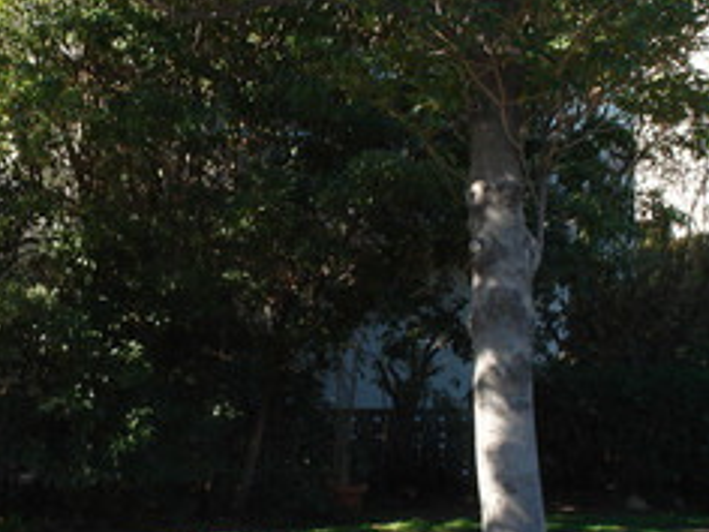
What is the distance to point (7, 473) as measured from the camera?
16032 millimetres

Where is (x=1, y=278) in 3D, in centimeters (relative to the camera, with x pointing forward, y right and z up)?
(1612, -344, -12)

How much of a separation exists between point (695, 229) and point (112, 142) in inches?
309

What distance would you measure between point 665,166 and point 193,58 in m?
6.57

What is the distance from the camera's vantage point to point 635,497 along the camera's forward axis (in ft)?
64.1

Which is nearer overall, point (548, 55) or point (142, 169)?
point (548, 55)

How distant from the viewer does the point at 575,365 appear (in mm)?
19892

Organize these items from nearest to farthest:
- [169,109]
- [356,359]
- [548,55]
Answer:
[548,55], [169,109], [356,359]

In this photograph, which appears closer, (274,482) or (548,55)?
(548,55)

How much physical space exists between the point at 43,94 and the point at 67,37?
118 cm

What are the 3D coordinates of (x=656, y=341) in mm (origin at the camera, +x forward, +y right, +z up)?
(20017, 3452, -870)

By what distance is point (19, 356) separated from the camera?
51.7ft

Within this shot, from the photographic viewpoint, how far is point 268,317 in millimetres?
17063

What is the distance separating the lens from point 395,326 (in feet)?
59.6

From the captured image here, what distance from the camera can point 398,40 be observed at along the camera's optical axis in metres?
12.4

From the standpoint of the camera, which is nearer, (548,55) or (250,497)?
(548,55)

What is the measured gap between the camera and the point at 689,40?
1220 centimetres

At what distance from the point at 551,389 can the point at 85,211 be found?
6407mm

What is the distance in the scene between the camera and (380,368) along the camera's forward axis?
19.5 meters

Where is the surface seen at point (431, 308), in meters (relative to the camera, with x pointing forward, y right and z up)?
(18.41, 0.81, -0.46)

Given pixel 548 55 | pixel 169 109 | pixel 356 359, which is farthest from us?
pixel 356 359

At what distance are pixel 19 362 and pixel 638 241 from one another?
7.38m

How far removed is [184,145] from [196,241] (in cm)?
95
